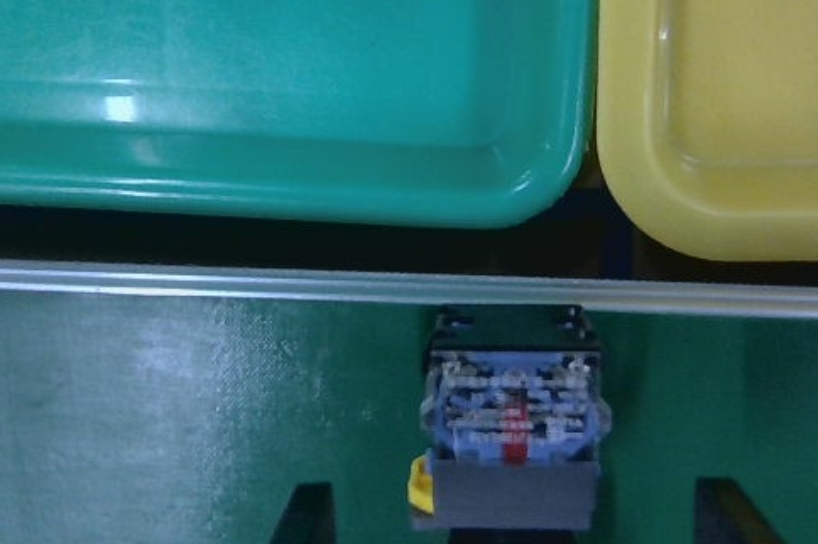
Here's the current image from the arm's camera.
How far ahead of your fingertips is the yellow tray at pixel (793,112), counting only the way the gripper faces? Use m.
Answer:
Approximately 0.083 metres
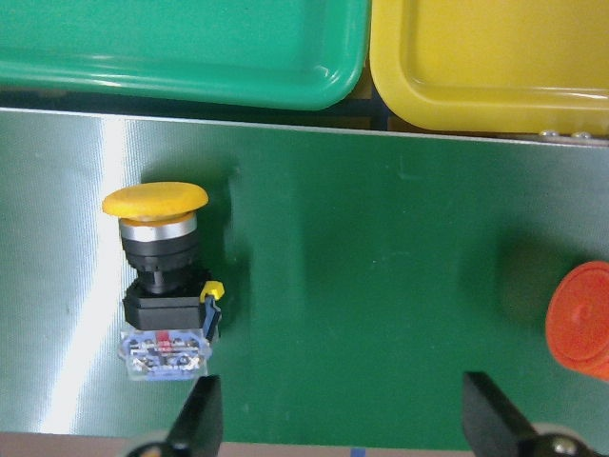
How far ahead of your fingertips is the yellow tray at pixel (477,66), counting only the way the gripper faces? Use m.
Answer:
Approximately 0.097 metres
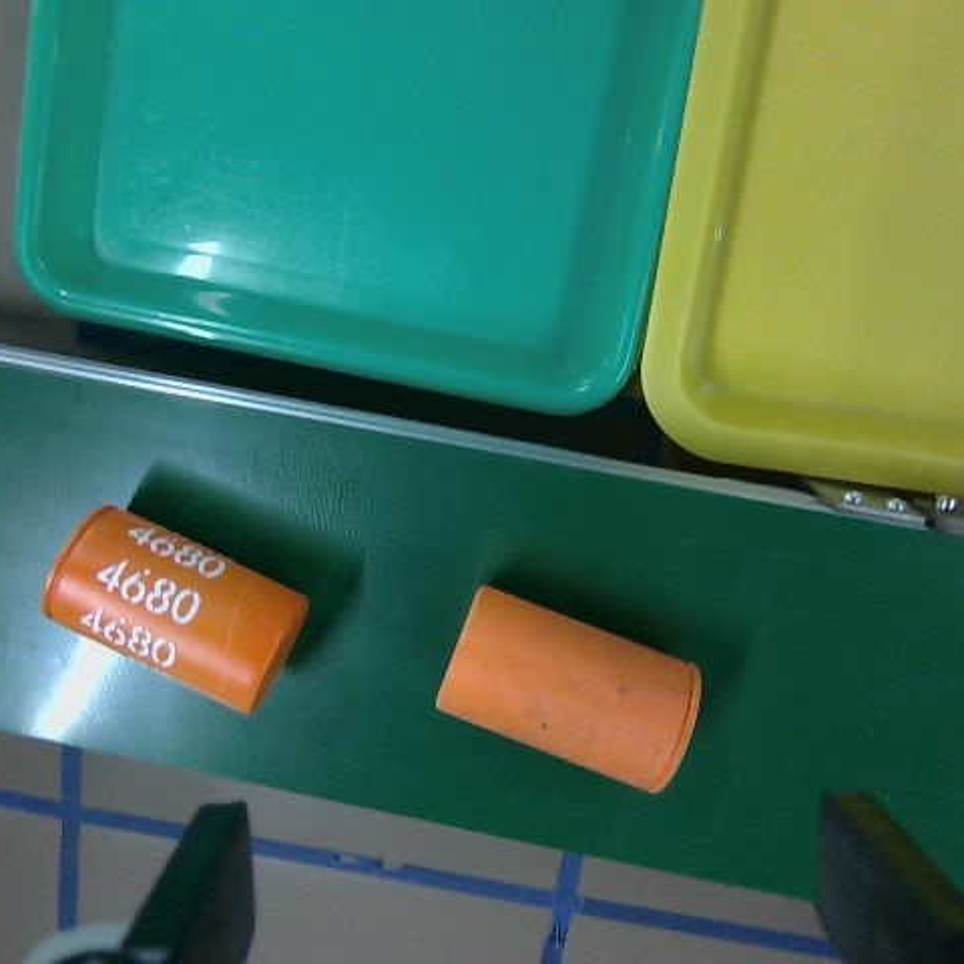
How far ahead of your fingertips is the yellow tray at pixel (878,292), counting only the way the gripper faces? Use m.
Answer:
Approximately 0.215 metres
